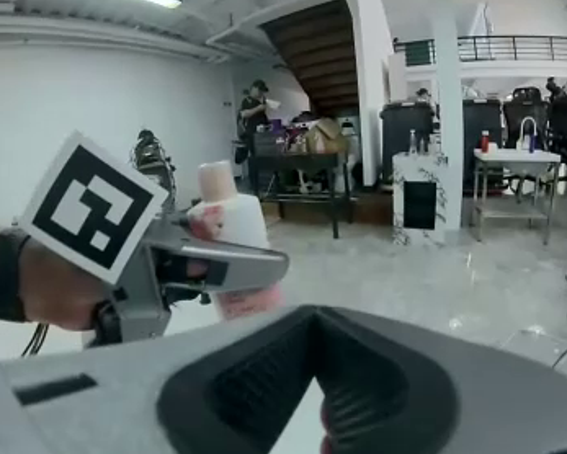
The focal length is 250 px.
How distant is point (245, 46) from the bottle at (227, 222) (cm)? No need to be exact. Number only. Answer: 436
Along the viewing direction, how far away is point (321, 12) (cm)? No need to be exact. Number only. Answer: 250
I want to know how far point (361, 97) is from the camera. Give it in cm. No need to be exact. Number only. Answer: 246
